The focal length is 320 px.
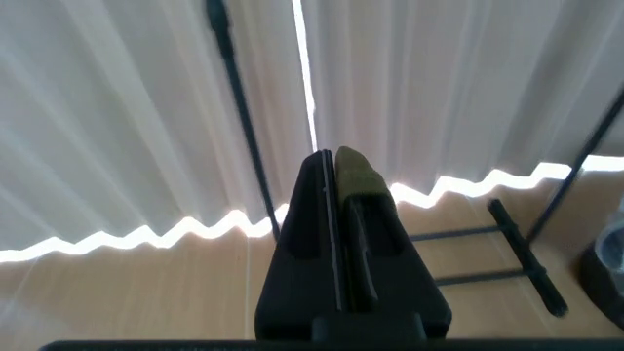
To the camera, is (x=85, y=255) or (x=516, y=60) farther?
(x=85, y=255)

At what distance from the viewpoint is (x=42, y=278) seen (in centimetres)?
109.3

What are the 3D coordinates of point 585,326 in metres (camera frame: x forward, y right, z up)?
(0.833, 0.746, -0.405)

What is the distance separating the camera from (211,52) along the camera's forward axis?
2.351ft

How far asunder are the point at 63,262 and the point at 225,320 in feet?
2.21

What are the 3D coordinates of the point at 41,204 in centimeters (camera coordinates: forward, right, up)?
(102.7, -87.9, -9.4)

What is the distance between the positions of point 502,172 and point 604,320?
0.50 m

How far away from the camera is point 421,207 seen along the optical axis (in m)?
1.15

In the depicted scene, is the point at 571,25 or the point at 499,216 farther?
the point at 499,216

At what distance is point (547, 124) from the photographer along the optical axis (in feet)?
3.19

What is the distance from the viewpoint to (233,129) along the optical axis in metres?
0.88

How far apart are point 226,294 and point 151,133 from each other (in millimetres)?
544

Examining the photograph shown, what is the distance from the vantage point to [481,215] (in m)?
1.10

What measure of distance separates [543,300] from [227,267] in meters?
0.96

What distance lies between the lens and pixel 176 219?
1.17 meters

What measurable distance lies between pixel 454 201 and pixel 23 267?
1.58m

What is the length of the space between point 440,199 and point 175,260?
97.5 cm

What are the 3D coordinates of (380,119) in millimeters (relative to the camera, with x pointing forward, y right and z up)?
(922, 212, 165)

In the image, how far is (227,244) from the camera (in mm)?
1126

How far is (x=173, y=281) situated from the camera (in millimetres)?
1044
